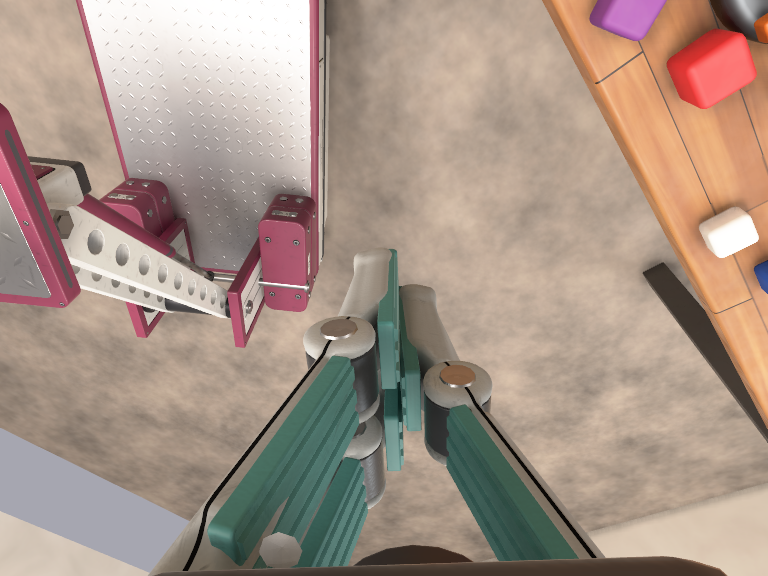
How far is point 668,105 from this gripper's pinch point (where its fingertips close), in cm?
56.2

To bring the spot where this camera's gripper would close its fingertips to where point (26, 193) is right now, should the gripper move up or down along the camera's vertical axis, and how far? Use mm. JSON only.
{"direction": "up", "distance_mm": 101}

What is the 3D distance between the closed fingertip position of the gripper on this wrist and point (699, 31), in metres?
0.56

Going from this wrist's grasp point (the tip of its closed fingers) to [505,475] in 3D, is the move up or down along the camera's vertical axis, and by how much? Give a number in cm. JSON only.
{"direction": "down", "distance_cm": 1.7}

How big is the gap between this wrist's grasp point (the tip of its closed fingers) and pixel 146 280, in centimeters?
68.6

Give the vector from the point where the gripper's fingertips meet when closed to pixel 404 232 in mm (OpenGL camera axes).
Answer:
(67, 208, -1391)

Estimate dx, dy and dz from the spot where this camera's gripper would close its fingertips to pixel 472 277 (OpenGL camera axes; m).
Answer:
(0.325, 0.053, -1.488)

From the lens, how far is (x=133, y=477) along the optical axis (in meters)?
2.59

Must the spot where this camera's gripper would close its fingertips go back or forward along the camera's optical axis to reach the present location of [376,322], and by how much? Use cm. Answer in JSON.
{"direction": "back", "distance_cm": 2.9}

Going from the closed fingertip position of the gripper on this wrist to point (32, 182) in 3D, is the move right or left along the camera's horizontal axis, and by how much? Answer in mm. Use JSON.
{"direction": "left", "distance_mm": 331}

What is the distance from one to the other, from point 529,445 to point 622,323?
0.85 m

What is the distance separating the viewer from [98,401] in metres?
2.17

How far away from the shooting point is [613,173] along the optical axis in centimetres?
136.2

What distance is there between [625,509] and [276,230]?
8.585 ft

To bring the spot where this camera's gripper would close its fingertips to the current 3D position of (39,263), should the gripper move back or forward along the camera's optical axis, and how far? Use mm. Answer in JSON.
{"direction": "forward", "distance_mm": 307}

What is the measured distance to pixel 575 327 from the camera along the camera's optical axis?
1737 mm

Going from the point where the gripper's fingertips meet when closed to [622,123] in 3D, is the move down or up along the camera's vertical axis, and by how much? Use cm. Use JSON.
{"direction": "up", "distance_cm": 21.6}

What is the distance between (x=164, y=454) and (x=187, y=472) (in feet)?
0.63

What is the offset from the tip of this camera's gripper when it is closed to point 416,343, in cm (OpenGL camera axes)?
(0.4, 0.0, 2.4)

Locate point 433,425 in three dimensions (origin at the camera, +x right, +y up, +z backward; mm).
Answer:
(11, -30, -95)
